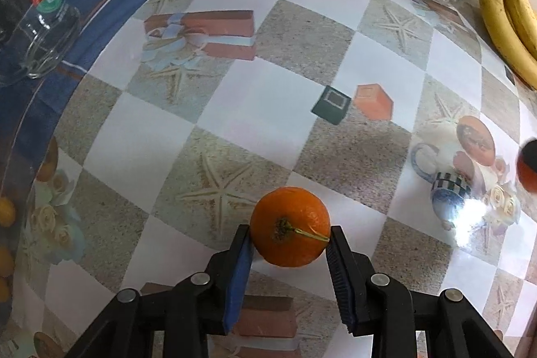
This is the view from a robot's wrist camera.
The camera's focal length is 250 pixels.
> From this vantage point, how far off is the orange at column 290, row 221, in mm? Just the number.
96
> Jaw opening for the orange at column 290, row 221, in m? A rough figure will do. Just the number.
0.03
